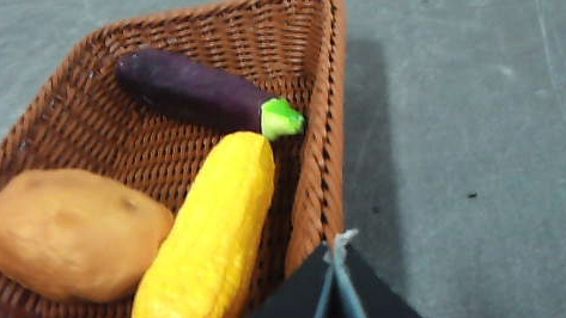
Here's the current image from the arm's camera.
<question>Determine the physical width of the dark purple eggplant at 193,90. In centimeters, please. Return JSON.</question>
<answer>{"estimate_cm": 4}</answer>
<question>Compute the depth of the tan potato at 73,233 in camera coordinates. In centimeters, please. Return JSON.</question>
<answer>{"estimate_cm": 23}</answer>
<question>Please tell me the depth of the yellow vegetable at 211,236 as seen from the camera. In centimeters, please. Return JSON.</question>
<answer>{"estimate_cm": 23}</answer>
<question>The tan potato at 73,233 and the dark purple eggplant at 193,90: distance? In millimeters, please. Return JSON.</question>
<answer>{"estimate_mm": 133}</answer>
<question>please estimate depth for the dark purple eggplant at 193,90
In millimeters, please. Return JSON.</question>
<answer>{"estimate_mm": 340}</answer>
